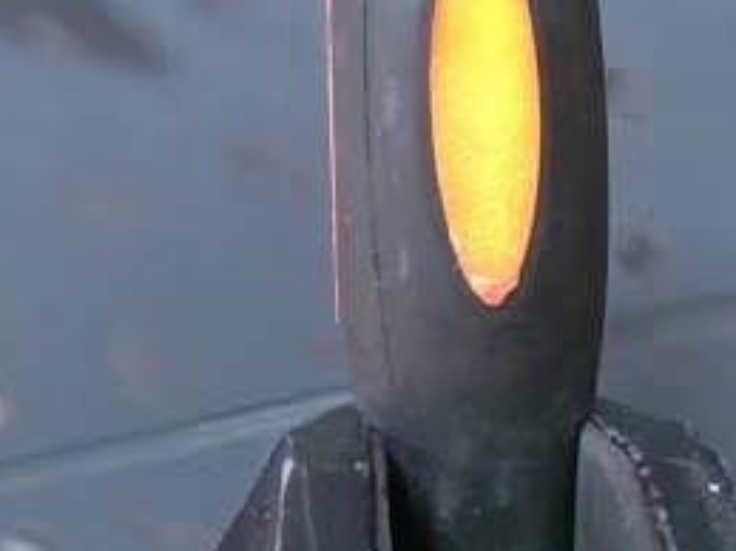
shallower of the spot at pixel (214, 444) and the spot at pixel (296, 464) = spot at pixel (296, 464)
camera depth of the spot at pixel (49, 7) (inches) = 6
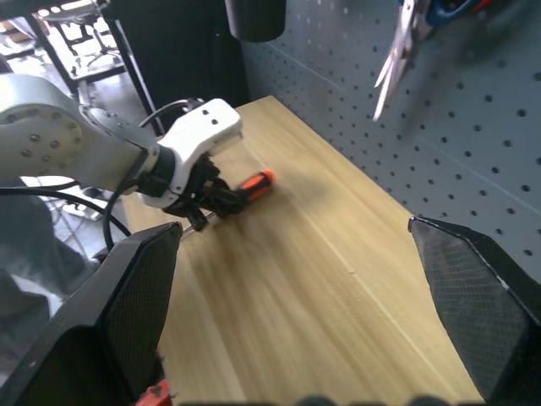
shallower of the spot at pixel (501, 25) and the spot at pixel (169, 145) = spot at pixel (501, 25)
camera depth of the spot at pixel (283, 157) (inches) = 18
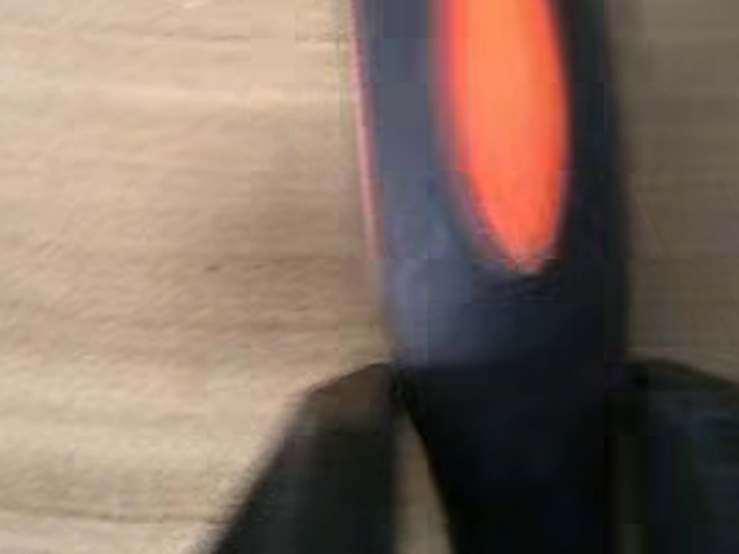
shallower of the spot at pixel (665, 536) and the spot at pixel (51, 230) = spot at pixel (665, 536)
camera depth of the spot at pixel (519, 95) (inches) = 4
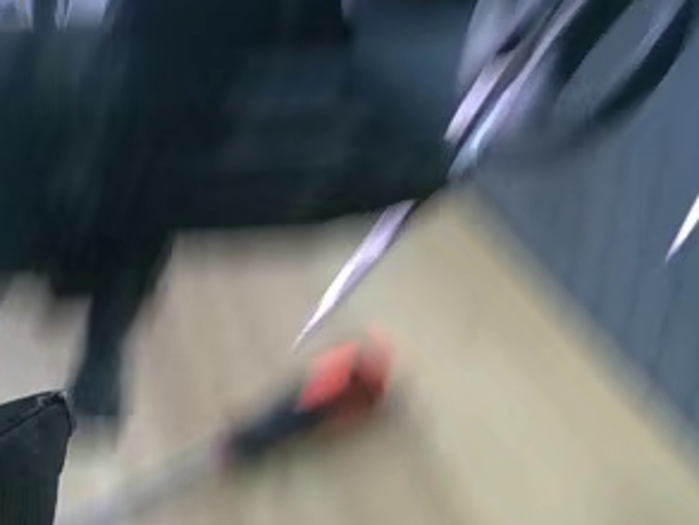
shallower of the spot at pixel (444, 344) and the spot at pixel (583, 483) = spot at pixel (583, 483)
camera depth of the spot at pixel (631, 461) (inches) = 16
